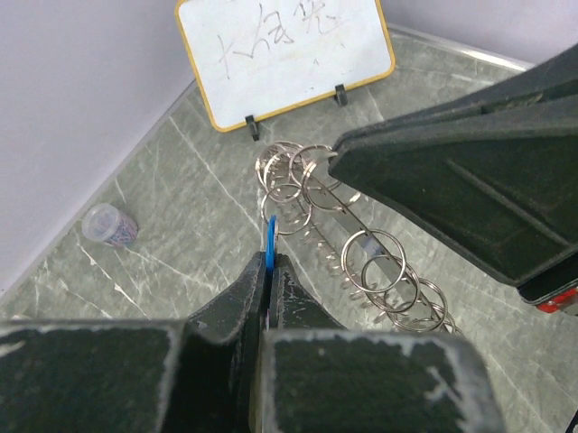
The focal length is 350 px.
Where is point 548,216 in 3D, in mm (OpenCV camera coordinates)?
(86, -1, 116)

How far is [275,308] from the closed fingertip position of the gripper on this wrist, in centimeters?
6.1

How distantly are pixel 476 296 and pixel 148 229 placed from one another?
0.476 metres

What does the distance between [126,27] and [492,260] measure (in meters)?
0.620

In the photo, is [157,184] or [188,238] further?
[157,184]

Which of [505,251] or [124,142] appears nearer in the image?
[505,251]

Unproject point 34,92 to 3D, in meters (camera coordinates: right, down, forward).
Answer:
(-0.361, -0.180, 0.498)

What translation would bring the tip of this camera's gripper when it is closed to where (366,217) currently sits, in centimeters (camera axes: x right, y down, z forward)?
(10.4, -2.0, 33.0)

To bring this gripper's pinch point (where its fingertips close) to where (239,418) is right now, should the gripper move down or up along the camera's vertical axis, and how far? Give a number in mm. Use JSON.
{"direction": "down", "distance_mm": 22}

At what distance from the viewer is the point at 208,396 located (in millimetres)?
50

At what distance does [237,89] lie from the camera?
55.6cm

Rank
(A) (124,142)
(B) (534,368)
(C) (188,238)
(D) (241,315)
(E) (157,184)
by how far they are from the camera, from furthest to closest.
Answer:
(A) (124,142)
(E) (157,184)
(C) (188,238)
(B) (534,368)
(D) (241,315)

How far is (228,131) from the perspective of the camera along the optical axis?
0.574 m

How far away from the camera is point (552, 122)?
0.314 feet

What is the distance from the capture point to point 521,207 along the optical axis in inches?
4.51

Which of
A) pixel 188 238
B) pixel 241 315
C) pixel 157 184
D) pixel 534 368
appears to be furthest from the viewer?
pixel 157 184

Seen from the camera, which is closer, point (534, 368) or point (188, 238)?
point (534, 368)

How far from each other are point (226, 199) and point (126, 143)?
249 millimetres

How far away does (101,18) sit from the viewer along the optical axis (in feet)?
1.688

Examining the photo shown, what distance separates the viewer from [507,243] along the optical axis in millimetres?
126

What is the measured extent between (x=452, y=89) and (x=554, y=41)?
0.152m

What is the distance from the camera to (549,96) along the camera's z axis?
107mm

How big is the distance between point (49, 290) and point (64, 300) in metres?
0.042

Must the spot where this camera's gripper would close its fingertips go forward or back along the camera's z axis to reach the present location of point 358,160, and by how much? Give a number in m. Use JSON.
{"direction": "back", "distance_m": 0.035}

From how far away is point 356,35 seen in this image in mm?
526

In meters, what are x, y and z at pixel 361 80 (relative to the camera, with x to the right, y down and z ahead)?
(0.112, -0.211, 0.538)

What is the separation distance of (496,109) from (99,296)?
0.581 m
